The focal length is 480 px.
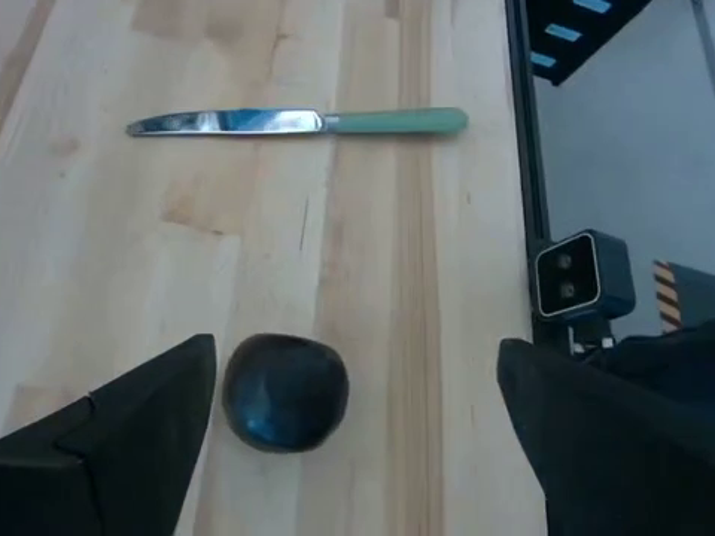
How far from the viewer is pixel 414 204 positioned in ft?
1.02

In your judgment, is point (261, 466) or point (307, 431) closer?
point (307, 431)

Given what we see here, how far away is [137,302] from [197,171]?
82mm

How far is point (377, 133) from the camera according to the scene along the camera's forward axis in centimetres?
32.2

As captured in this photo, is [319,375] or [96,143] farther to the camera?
[96,143]

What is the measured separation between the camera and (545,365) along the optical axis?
9.3cm

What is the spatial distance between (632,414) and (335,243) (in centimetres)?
21.8

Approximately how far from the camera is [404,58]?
0.36 m

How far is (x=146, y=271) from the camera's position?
0.776ft

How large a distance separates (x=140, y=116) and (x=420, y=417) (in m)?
0.23

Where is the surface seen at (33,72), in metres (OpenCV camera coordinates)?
(-0.179, -0.108, 0.251)

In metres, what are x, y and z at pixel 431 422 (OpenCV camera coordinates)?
(0.039, 0.084, 0.265)

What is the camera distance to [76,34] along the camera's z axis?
10.54 inches

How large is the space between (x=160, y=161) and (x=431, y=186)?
0.555 feet

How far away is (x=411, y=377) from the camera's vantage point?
27.0 centimetres

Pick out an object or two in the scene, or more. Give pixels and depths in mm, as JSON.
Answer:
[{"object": "black round fruit", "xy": [286, 390], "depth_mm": 195}]

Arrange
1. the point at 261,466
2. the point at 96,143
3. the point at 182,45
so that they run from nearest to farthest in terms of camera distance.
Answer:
the point at 261,466, the point at 96,143, the point at 182,45

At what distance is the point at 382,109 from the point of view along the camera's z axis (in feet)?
1.09
